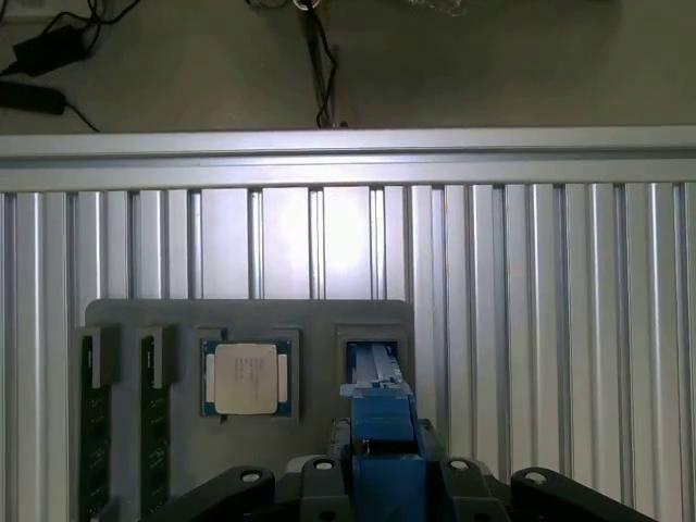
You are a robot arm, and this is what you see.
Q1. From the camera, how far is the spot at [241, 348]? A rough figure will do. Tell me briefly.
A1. The camera is 10 in from the spot at [241, 348].

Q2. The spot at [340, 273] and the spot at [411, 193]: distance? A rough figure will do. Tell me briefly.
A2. Roughly 3 in.

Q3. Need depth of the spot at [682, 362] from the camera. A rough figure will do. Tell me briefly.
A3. Maybe 11 in.

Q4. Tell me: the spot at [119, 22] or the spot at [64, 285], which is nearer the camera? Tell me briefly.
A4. The spot at [64, 285] is the nearer one.

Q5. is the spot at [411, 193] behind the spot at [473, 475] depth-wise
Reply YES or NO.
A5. YES

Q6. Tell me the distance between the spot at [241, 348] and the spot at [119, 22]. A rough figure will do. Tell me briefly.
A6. Somewhere around 49 in.

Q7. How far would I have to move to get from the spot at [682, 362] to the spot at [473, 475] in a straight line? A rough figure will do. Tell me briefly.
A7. I'd say 10 in.

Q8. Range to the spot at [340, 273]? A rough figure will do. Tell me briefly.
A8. Roughly 11 in.

